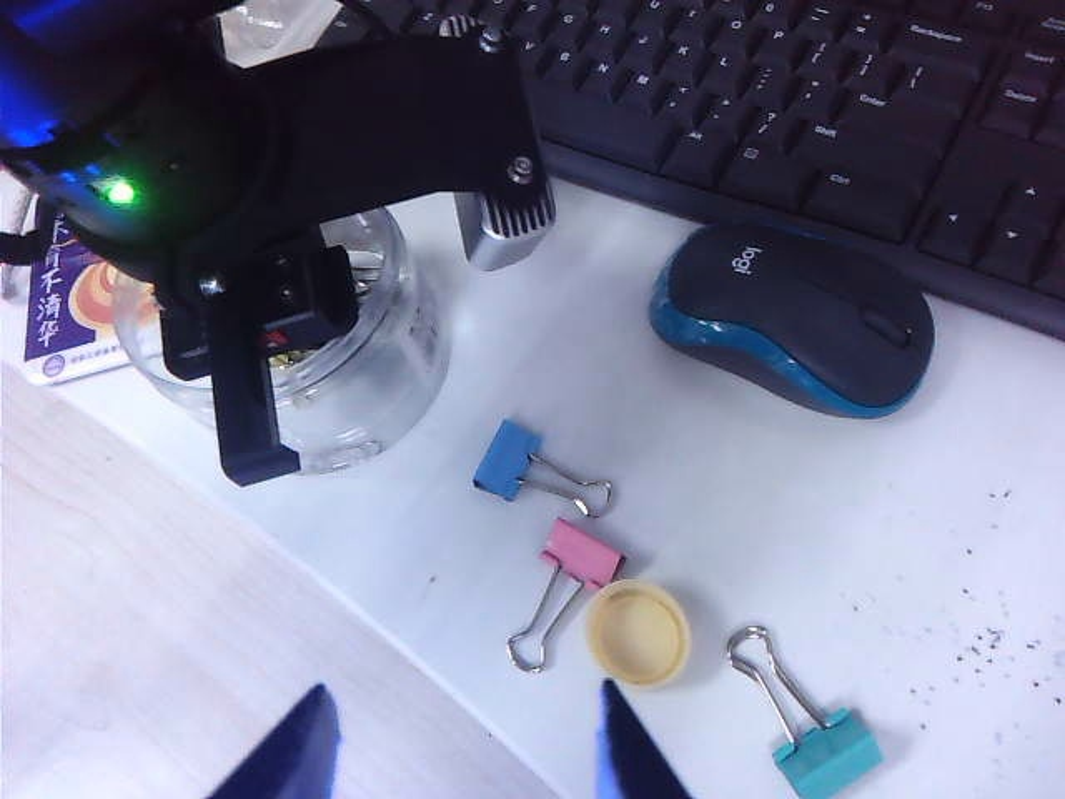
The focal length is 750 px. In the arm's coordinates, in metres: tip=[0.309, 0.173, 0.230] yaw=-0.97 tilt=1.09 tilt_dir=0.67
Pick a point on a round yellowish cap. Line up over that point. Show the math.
Round yellowish cap: pixel (638, 631)
Where the gripper would land: (587, 787)
Offset right in the picture ≈ 0.017 m
Offset up in the picture ≈ 0.043 m
Picture right, in the arm's axes = (cos(yaw), sin(yaw)) = (cos(-0.97), sin(-0.97)) = (0.565, -0.825)
Picture up, in the arm's axes = (-sin(yaw), cos(yaw)) = (0.825, 0.565)
Move = offset right × picture right + offset up × picture up = 0.017 × (0.565, -0.825) + 0.043 × (0.825, 0.565) = (0.045, 0.010) m
Target = tip + move = (0.309, 0.173) + (0.045, 0.010) = (0.354, 0.183) m
Distance to move = √(0.045² + 0.010²) = 0.046 m
Already lined up (within 0.02 m)? 0.046 ≥ 0.02, so no
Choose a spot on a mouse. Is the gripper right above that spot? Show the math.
Mouse: pixel (804, 315)
Where the gripper would land: (587, 787)
Offset right in the picture ≈ 0.077 m
Offset up in the picture ≈ 0.137 m
Picture right, in the arm's axes = (cos(yaw), sin(yaw)) = (cos(-0.97), sin(-0.97)) = (0.565, -0.825)
Picture up, in the arm's axes = (-sin(yaw), cos(yaw)) = (0.825, 0.565)
Move = offset right × picture right + offset up × picture up = 0.077 × (0.565, -0.825) + 0.137 × (0.825, 0.565) = (0.157, 0.014) m
Target = tip + move = (0.309, 0.173) + (0.157, 0.014) = (0.466, 0.187) m
Distance to move = √(0.157² + 0.014²) = 0.158 m
Lined up (within 0.02 m)? 0.158 ≥ 0.02, so no
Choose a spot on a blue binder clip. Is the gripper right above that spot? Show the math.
Blue binder clip: pixel (511, 453)
Where the gripper would land: (587, 787)
Offset right in the picture ≈ -0.025 m
Offset up in the picture ≈ 0.105 m
Picture right, in the arm's axes = (cos(yaw), sin(yaw)) = (cos(-0.97), sin(-0.97)) = (0.565, -0.825)
Picture up, in the arm's axes = (-sin(yaw), cos(yaw)) = (0.825, 0.565)
Move = offset right × picture right + offset up × picture up = -0.025 × (0.565, -0.825) + 0.105 × (0.825, 0.565) = (0.072, 0.080) m
Target = tip + move = (0.309, 0.173) + (0.072, 0.080) = (0.381, 0.253) m
Distance to move = √(0.072² + 0.080²) = 0.108 m
Lined up (within 0.02 m)? 0.108 ≥ 0.02, so no
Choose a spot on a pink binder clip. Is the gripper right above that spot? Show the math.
Pink binder clip: pixel (574, 553)
Where the gripper would land: (587, 787)
Offset right in the picture ≈ -0.002 m
Offset up in the picture ≈ 0.067 m
Picture right, in the arm's axes = (cos(yaw), sin(yaw)) = (cos(-0.97), sin(-0.97)) = (0.565, -0.825)
Picture up, in the arm's axes = (-sin(yaw), cos(yaw)) = (0.825, 0.565)
Move = offset right × picture right + offset up × picture up = -0.002 × (0.565, -0.825) + 0.067 × (0.825, 0.565) = (0.054, 0.040) m
Target = tip + move = (0.309, 0.173) + (0.054, 0.040) = (0.363, 0.213) m
Distance to move = √(0.054² + 0.040²) = 0.067 m
Lined up (within 0.02 m)? 0.067 ≥ 0.02, so no
